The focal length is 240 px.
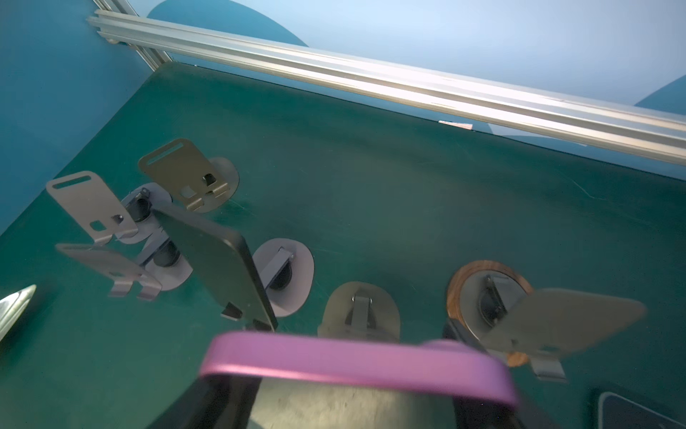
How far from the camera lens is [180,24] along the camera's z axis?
417mm

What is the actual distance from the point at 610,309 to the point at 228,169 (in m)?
0.414

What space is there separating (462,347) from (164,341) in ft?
1.092

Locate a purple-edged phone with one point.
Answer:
(356, 362)

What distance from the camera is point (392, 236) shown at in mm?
299

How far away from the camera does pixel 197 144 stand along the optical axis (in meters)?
0.393

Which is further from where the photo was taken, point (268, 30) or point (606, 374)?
point (268, 30)

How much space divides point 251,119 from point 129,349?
1.067 ft

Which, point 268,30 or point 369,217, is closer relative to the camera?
point 369,217

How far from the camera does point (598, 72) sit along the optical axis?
25.4 centimetres

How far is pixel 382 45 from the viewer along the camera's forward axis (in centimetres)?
32.0

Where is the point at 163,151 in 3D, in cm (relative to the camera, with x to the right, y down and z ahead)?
(-19.7, -4.5, 26.1)

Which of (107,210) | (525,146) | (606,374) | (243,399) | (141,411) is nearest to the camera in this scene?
(243,399)

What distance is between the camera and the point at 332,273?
28.6 cm

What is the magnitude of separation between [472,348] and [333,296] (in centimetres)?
22.0

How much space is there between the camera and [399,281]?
0.276 m

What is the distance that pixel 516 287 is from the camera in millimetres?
244

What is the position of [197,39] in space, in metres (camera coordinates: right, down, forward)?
(-0.225, -0.224, 0.367)
